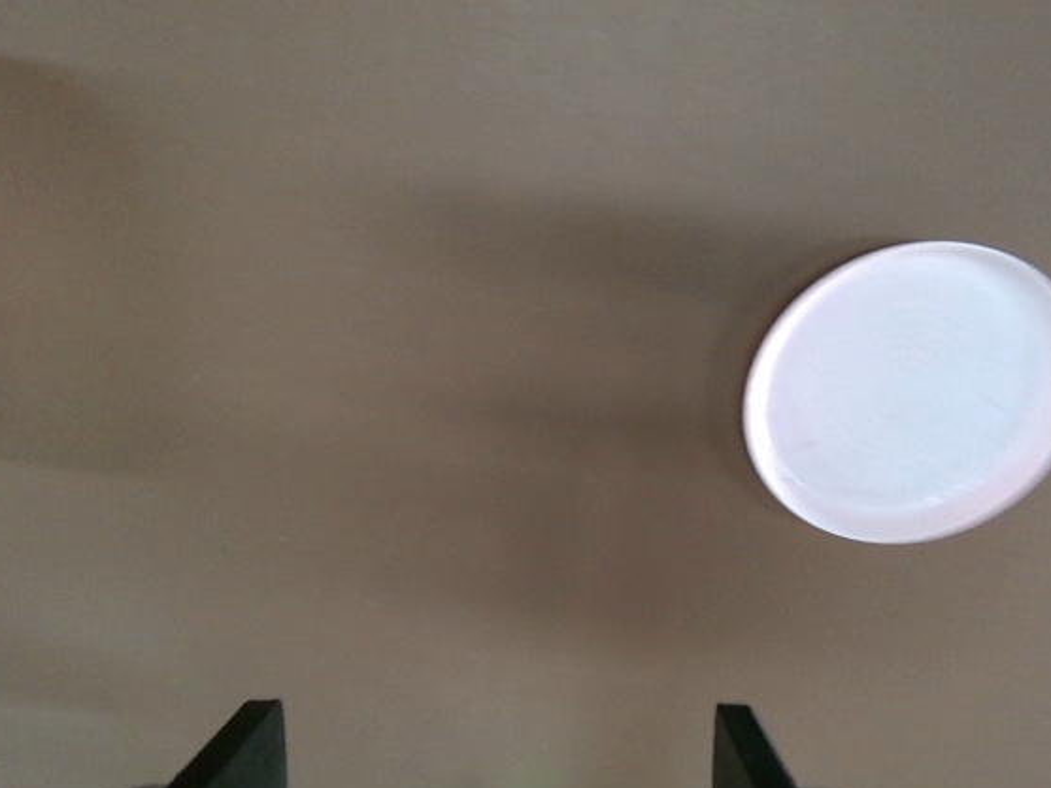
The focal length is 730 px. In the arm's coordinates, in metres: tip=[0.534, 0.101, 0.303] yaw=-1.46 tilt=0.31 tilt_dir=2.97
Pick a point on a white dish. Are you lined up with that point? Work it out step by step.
White dish: at (917, 391)
Where the gripper would land: (577, 350)
Error right in the picture ≈ 0.203 m
Error up in the picture ≈ -0.020 m
Picture right, in the arm's axes = (cos(yaw), sin(yaw)) = (cos(-1.46), sin(-1.46)) = (0.111, -0.994)
Picture up, in the arm's axes = (-sin(yaw), cos(yaw)) = (0.994, 0.111)
Move = error right × picture right + error up × picture up = 0.203 × (0.111, -0.994) + (-0.020) × (0.994, 0.111) = (0.003, -0.204) m
Goal = tip + move = (0.534, 0.101) + (0.003, -0.204) = (0.537, -0.103) m
Length of the move = √(0.003² + (-0.204)²) = 0.204 m
Lined up (within 0.02 m)? 0.204 ≥ 0.02, so no
